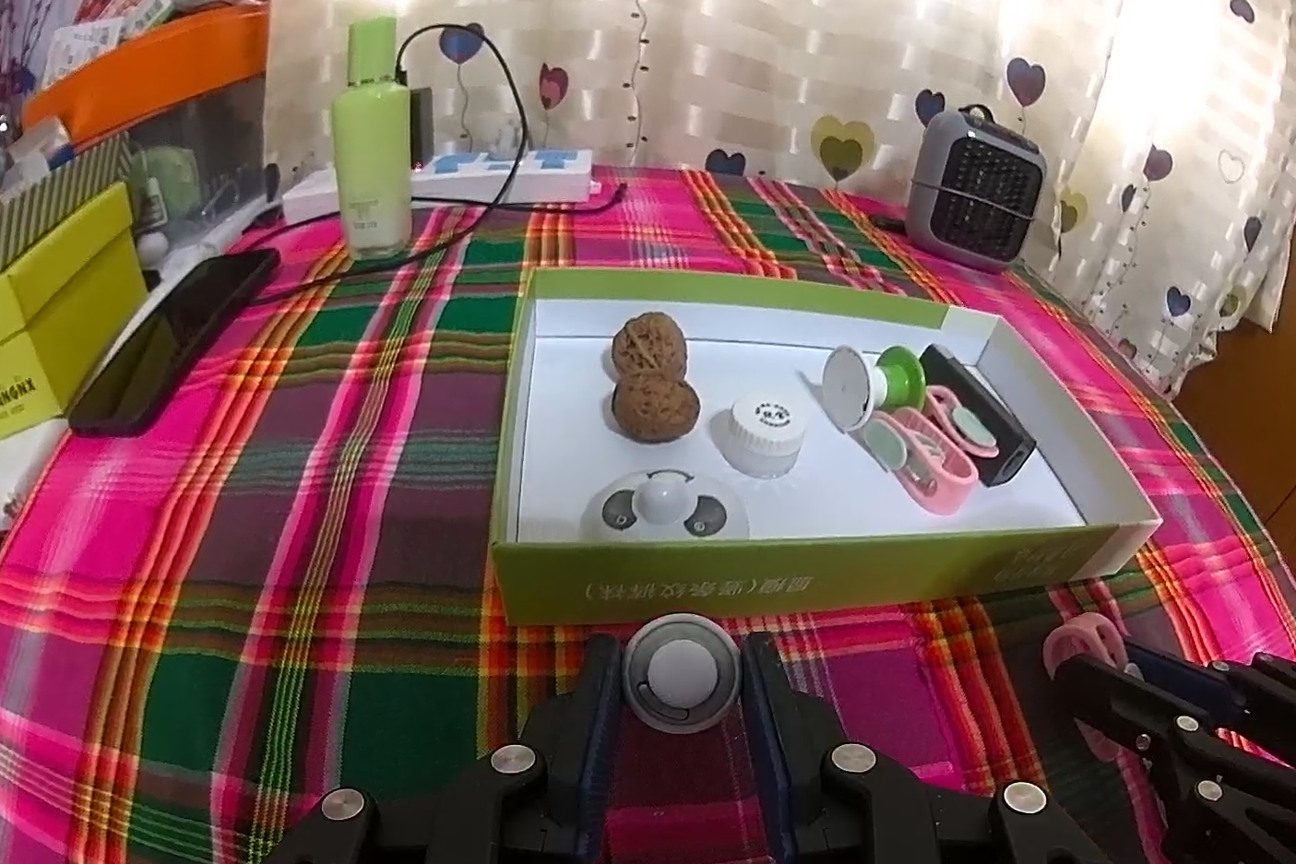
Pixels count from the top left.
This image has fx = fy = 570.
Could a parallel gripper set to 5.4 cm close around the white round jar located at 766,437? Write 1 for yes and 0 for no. 1
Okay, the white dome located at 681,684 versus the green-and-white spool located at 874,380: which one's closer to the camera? white dome
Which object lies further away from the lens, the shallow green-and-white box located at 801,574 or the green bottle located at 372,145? green bottle
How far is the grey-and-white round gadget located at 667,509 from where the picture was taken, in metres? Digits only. 0.149
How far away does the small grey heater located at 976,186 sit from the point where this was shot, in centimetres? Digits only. 36.1
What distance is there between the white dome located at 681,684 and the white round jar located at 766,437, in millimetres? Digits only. 94
